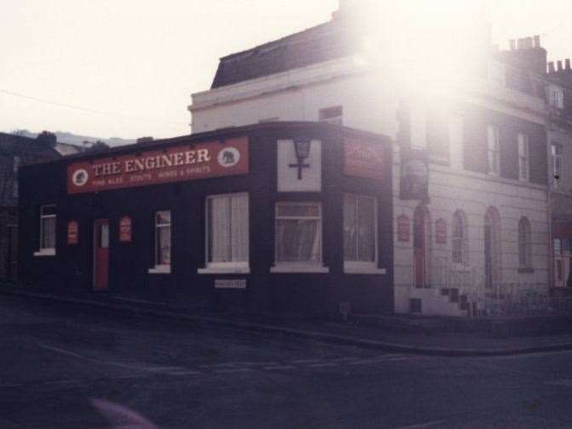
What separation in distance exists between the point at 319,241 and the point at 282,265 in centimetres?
135

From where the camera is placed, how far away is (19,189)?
3283 cm

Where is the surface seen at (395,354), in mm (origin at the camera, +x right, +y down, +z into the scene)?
(2434, 3130, 18856)

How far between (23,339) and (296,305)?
8.89 meters

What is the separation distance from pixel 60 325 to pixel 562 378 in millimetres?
11651

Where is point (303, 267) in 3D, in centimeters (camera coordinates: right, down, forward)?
(51, 153, 2439)

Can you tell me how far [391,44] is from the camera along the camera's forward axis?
28.7 metres

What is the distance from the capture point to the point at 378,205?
2611 centimetres

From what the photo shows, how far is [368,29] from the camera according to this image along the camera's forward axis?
2868 centimetres

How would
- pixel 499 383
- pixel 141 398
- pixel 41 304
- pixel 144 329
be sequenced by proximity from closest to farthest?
pixel 141 398 → pixel 499 383 → pixel 144 329 → pixel 41 304

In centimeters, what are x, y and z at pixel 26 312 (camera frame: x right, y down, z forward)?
(-707, 266, 2303)

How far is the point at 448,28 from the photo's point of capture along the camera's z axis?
30476 mm

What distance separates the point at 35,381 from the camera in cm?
1263

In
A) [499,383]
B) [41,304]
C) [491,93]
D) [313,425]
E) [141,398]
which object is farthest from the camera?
[491,93]

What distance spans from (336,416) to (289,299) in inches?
563

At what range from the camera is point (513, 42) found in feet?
125

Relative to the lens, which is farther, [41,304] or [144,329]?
[41,304]

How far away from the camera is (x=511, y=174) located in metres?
32.3

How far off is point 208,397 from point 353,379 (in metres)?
3.17

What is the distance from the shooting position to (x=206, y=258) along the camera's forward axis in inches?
1024

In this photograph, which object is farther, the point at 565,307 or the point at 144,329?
the point at 565,307

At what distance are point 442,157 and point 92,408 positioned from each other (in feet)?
66.1

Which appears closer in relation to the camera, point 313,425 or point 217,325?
point 313,425
